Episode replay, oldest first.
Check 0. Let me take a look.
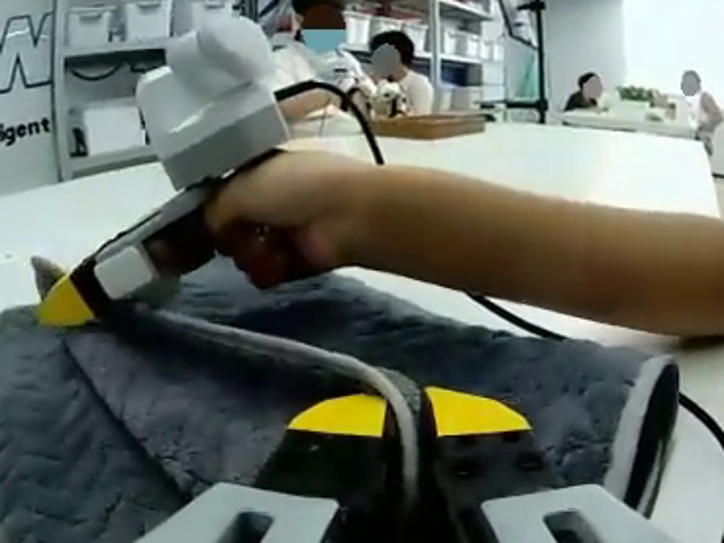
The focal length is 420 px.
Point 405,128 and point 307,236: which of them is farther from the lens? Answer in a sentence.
It's point 405,128.
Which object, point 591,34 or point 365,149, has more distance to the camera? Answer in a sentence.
I'd go with point 591,34.
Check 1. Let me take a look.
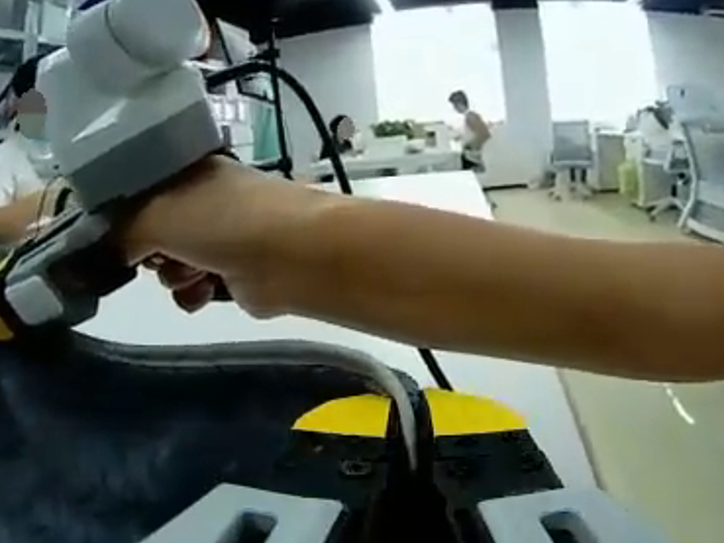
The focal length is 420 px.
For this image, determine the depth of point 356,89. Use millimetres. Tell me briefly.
About 5108 mm from the camera.
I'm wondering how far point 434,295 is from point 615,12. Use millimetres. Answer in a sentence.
That's roughly 6331 mm.
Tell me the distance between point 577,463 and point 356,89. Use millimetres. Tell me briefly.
5514 mm or so.
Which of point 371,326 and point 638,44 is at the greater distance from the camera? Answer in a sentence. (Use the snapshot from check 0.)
Point 638,44 is more distant.
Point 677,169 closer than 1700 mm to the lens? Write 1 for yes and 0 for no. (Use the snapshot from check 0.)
1
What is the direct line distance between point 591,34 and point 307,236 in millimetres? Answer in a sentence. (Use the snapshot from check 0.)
The distance is about 5807 mm.
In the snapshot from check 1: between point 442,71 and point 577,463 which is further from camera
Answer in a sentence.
The more distant is point 442,71.
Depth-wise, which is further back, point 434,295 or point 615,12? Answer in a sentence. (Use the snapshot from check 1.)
That's point 615,12.
